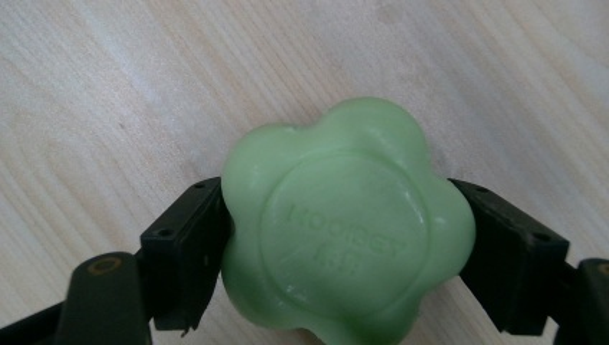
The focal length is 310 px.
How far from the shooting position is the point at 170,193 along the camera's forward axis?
106 mm

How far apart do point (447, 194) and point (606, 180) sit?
84mm

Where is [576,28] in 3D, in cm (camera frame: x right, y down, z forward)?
(8.9, -4.7, 10.2)

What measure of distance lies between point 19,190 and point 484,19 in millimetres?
165

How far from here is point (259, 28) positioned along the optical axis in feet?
0.33

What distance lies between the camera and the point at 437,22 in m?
0.10

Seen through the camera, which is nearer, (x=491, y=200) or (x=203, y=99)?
(x=491, y=200)

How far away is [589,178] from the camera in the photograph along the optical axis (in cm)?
10.7

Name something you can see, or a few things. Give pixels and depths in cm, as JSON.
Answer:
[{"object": "green soap", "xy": [345, 222], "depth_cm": 6.2}]

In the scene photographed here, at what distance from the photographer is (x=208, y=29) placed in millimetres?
101

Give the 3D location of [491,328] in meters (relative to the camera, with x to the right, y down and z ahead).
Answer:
(0.067, 0.056, 0.111)

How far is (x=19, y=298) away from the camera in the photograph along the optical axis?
0.11 meters

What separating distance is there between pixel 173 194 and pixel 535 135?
124 mm

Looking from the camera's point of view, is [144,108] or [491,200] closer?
[491,200]

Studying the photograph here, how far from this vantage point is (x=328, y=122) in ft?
0.22

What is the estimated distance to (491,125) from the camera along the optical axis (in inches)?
4.12
